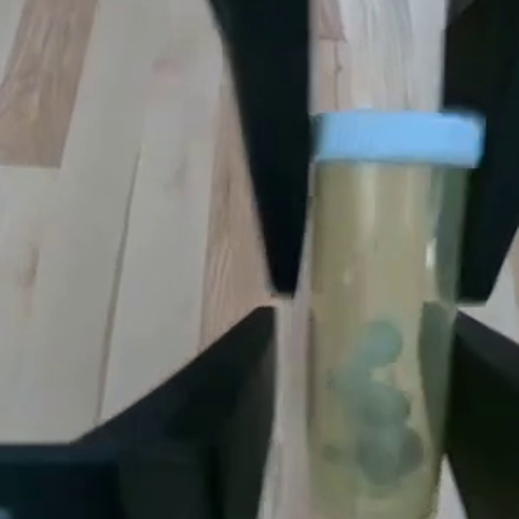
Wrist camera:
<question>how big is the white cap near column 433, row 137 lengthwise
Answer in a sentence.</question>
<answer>The estimate for the length of the white cap near column 433, row 137 is 2.3 cm.</answer>
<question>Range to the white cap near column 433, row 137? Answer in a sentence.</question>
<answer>From where the picture was taken, the white cap near column 433, row 137 is about 7.5 cm away.</answer>
